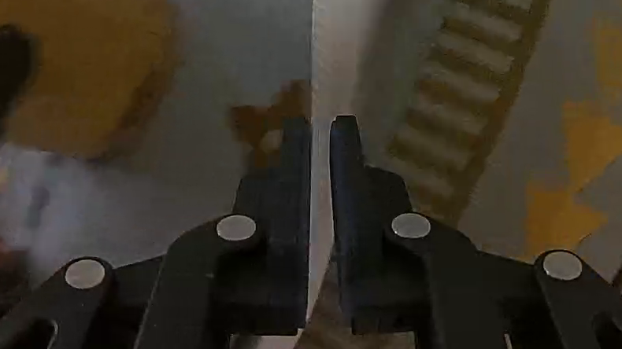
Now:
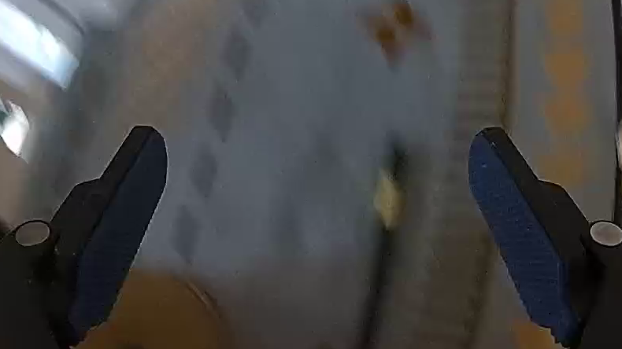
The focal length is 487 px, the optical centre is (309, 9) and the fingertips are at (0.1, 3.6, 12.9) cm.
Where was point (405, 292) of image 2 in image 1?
out of view
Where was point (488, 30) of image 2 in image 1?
out of view
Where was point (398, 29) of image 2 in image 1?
out of view
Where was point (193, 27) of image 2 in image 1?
out of view
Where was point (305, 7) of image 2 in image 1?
out of view
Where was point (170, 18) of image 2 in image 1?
out of view
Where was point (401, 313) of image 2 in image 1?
[424, 16]
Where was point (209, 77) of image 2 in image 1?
out of view
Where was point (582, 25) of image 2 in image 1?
out of view
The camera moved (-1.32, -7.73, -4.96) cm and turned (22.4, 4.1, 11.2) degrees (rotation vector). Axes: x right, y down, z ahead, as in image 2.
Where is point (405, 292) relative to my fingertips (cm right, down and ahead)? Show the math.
In image 1: out of view, so can't triangulate
Depth by eye ≈ 19.6 cm
Right of the camera ≈ 4.5 cm
Down from the camera ≈ 13.2 cm
Offset = (right, down, depth) − fingertips = (4.5, 13.2, 19.6) − (0.1, 3.6, 12.9) = (4.4, 9.6, 6.7) cm
Between the fingers? no
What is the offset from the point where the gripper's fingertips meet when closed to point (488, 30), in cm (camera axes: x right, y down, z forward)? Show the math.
In image 1: out of view, so can't triangulate
Depth by eye ≈ 25.1 cm
Right of the camera ≈ 9.7 cm
Down from the camera ≈ 1.1 cm
Offset = (right, down, depth) − fingertips = (9.7, 1.1, 25.1) − (0.1, 3.6, 12.9) = (9.6, -2.5, 12.2) cm
Between the fingers? no
